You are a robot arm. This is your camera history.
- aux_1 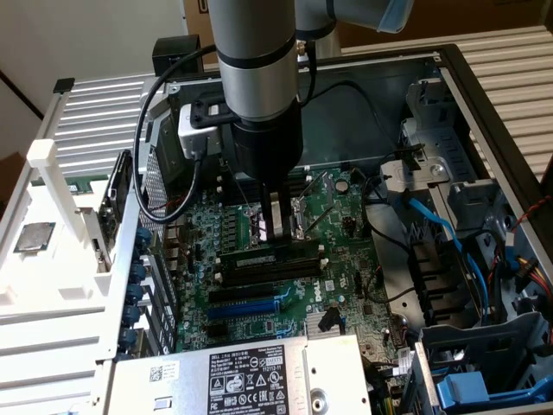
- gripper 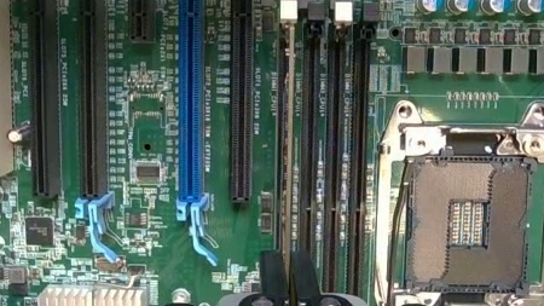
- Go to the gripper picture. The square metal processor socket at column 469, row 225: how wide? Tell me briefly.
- Roughly 1.9 inches.
